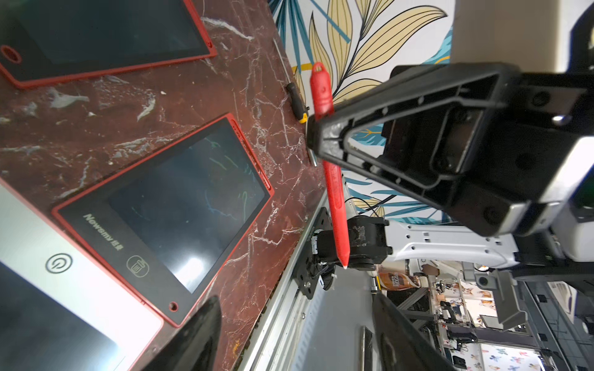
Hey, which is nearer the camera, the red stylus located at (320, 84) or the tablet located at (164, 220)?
The red stylus
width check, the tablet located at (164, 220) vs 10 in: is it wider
No
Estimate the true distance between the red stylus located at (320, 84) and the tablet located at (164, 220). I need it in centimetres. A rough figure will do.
21 cm
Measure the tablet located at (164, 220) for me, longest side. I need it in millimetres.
230 mm
